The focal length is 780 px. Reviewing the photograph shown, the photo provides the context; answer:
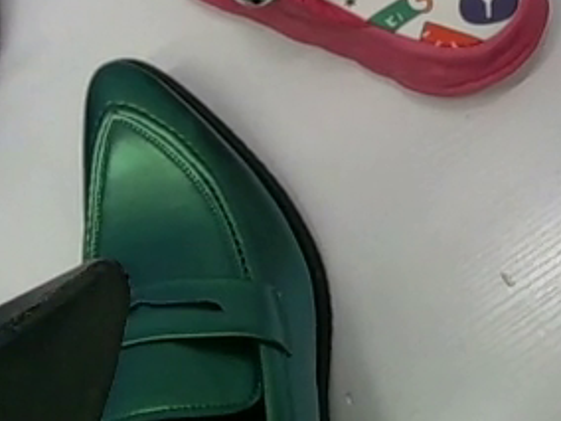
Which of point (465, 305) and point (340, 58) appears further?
point (340, 58)

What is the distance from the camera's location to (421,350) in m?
0.36

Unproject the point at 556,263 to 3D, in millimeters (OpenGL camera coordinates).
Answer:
(126, -24, -345)

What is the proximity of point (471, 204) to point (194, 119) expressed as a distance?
13.8 centimetres

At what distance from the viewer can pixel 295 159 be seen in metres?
0.40

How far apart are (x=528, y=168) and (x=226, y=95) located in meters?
0.16

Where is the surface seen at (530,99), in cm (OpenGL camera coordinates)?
(12.1, 5.3, -36.5)

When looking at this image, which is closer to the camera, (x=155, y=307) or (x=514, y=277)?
(x=155, y=307)

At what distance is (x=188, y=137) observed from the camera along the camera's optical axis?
0.37m

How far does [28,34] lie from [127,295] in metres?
0.36

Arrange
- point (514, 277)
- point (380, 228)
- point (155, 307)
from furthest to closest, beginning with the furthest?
point (380, 228)
point (514, 277)
point (155, 307)

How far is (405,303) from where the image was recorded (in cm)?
36.5

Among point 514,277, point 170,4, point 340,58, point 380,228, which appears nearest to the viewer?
point 514,277

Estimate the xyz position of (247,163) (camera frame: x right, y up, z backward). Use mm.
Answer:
(-15, 24, -389)

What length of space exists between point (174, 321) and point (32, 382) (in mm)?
205

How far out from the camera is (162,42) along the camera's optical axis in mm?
443

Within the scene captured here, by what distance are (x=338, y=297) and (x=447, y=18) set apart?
0.462ft

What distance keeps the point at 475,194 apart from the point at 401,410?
0.10 m

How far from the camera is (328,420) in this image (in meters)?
0.35

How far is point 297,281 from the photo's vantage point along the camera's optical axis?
0.36 m

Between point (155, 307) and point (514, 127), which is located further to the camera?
point (514, 127)

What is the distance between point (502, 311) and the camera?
1.144 feet

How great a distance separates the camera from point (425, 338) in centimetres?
35.8
